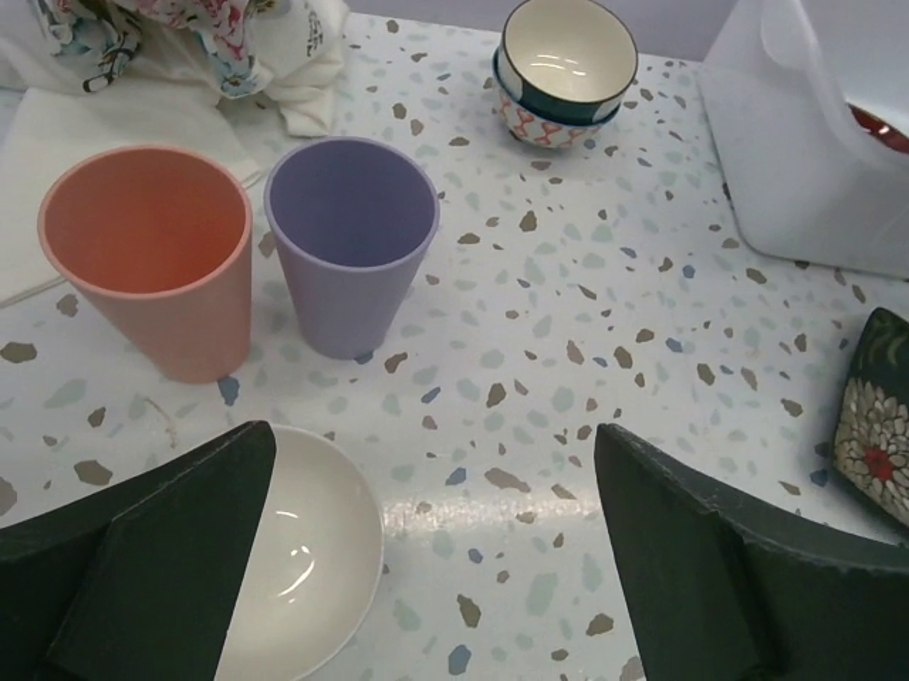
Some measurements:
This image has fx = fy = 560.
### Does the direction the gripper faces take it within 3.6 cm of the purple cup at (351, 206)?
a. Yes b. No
b. No

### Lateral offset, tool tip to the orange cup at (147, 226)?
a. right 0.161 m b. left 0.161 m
b. left 0.161 m

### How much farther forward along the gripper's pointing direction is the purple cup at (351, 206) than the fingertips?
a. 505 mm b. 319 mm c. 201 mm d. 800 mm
c. 201 mm

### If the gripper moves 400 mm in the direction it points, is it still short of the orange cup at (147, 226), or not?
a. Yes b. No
b. No

